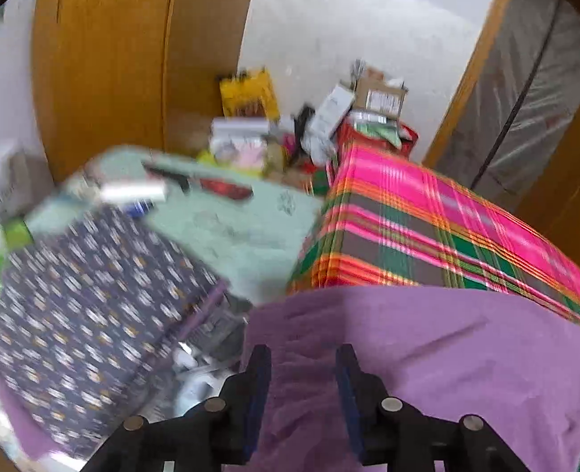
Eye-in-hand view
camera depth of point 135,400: 0.203 m.
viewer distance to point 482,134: 1.205 m.
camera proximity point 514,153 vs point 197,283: Point 197,283.
